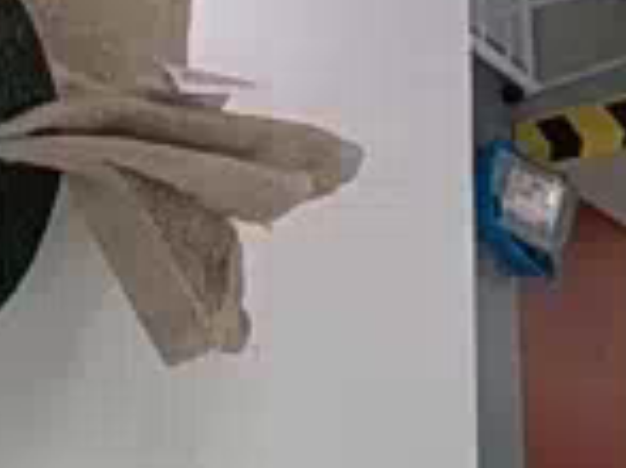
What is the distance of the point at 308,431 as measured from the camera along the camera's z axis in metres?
0.332

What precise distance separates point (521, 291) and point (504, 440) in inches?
14.53

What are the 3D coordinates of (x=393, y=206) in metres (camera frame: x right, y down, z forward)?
(0.035, -0.012, 0.393)

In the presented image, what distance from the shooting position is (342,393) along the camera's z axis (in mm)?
350

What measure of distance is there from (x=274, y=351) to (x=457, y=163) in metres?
0.160

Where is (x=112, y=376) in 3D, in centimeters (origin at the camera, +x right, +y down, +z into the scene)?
(-5.6, 4.0, 27.2)

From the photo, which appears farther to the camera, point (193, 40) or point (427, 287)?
point (427, 287)

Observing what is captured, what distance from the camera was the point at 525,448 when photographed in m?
2.154

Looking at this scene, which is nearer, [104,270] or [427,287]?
[104,270]

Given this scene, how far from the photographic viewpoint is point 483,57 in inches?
82.26

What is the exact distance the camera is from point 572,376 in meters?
2.402

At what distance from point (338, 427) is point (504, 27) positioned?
1969 mm

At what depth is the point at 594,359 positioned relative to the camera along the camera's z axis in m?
2.518

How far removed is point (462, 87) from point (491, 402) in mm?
1695

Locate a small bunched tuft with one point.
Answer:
(287, 155)

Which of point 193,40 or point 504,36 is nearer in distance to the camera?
point 193,40

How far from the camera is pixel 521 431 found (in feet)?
7.020

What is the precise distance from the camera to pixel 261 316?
322mm
